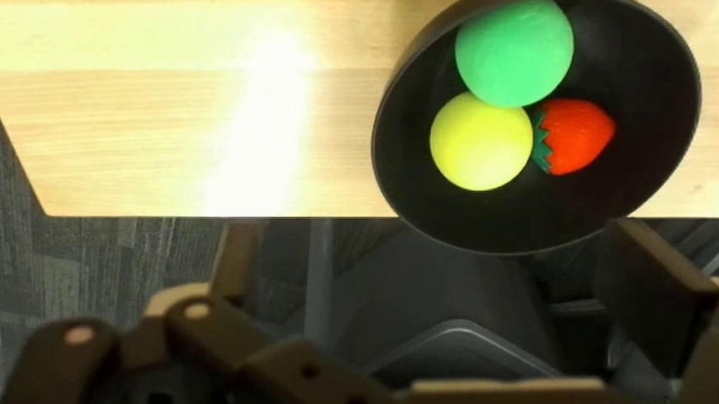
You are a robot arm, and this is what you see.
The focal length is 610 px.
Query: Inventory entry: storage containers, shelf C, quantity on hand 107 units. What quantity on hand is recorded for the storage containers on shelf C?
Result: 107 units
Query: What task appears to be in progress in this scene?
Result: Handling a bowl of objects
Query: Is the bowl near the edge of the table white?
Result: No, the bowl is black.
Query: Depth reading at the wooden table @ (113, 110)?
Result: 15.4 inches
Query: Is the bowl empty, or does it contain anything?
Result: The bowl is not empty, as it contains several objects.
